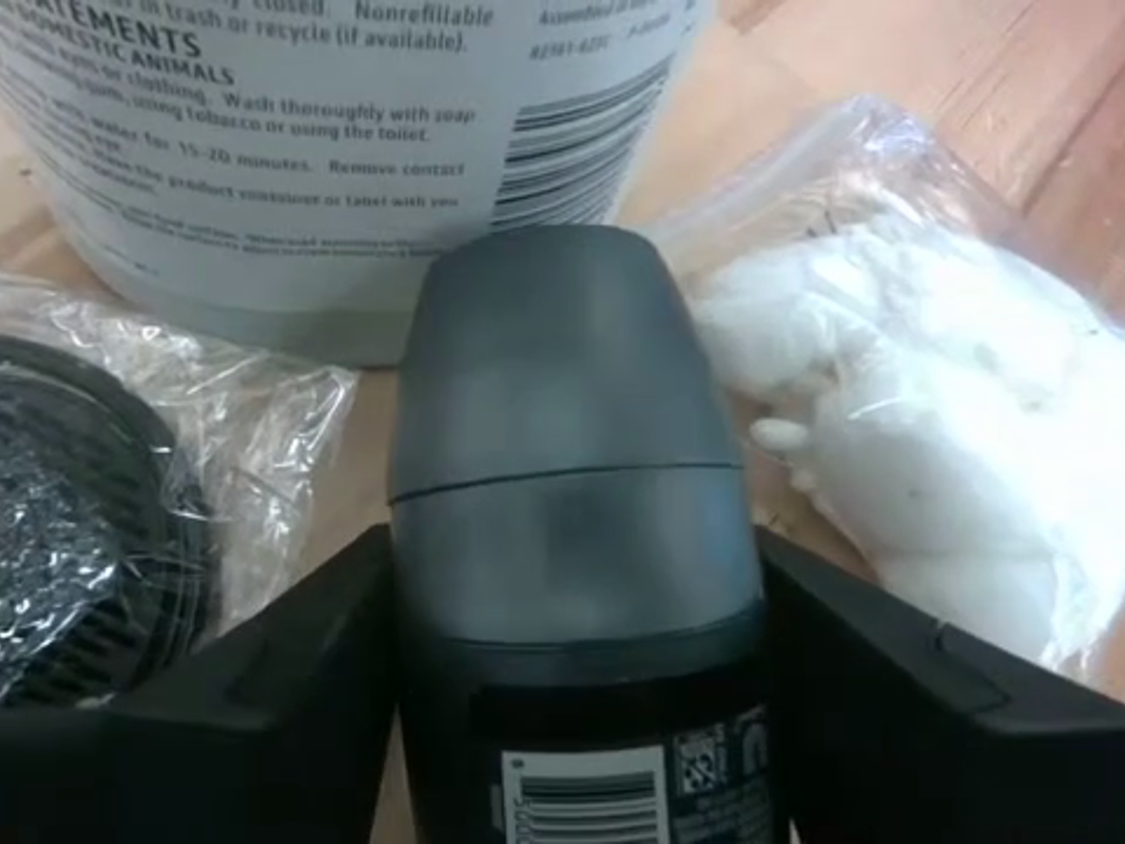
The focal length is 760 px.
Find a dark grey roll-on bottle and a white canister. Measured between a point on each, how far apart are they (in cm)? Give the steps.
Dark grey roll-on bottle: at (582, 582), depth ≈ 7.3 cm
White canister: at (284, 141), depth ≈ 7.9 cm
Gap across the image ≈ 5.4 cm
Depth gap = 7.9 − 7.3 = 0.6 cm
Straight-line distance = √(gap across the image² + depth gap²) = √(5.4² + 0.6²) = 5.4 cm
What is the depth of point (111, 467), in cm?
10.2
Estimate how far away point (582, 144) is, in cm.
9.1
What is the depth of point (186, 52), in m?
0.07
